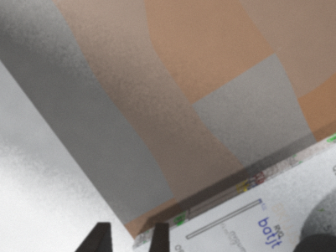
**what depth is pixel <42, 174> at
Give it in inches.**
about 8.6 inches

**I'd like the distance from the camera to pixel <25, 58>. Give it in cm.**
about 20.5 centimetres

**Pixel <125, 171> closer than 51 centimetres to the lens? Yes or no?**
yes

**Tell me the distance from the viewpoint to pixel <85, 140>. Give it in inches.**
about 8.3 inches

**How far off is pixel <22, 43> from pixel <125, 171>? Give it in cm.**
about 9.7 centimetres

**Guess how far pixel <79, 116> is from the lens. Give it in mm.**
about 208 millimetres

